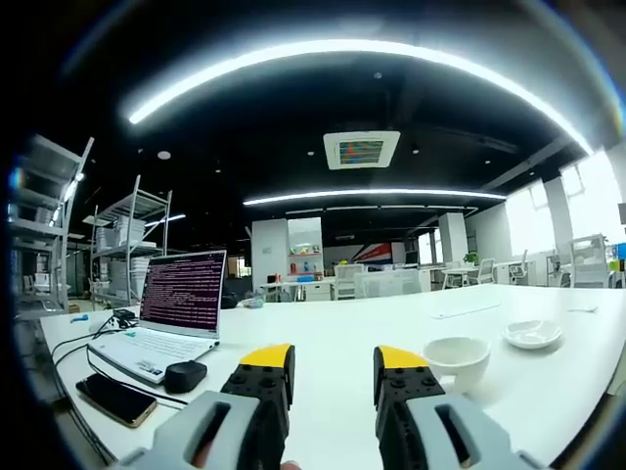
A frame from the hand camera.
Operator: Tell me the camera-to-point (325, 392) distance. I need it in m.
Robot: 0.26 m
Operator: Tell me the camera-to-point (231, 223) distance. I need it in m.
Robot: 5.23 m
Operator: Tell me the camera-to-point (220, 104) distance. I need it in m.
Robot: 1.55 m
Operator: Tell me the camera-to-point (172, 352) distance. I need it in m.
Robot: 0.31 m
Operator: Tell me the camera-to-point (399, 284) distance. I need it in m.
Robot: 1.28 m
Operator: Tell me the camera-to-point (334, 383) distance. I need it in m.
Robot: 0.28 m
